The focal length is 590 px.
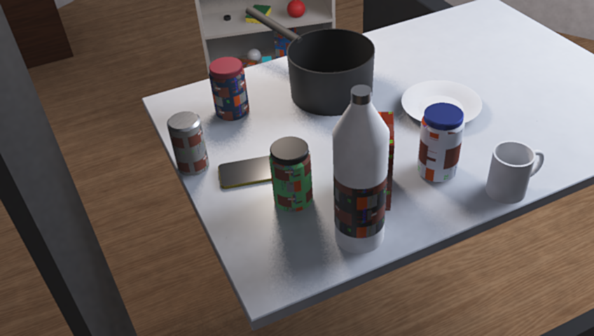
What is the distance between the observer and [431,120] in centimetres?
107.7

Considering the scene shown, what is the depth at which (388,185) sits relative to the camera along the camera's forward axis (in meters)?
1.07

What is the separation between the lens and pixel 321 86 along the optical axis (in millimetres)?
1293

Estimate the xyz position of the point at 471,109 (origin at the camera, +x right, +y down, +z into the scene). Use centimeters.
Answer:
(38.5, -12.9, 131.4)

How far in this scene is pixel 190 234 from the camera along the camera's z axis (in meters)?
2.36

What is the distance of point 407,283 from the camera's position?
211.6 centimetres

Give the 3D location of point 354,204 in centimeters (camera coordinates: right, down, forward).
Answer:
(9.3, 5.8, 95.8)

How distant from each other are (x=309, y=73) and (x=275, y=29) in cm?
20.6

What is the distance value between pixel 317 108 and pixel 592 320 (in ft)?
2.47

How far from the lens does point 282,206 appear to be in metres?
1.11

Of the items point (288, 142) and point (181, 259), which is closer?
point (288, 142)

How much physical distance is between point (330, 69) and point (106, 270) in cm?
77.8

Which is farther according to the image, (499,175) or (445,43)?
(445,43)

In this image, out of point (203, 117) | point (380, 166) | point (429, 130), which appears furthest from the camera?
point (203, 117)

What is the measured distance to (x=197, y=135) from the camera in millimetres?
1158

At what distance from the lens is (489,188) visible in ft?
3.66

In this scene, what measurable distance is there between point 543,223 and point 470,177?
1.30 metres

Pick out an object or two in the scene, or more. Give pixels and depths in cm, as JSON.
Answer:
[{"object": "bottle", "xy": [360, 174], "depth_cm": 91.4}, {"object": "plate", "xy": [440, 93], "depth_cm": 137.6}, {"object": "jar", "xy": [229, 88], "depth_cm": 128.9}, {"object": "can", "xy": [188, 143], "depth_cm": 115.6}]
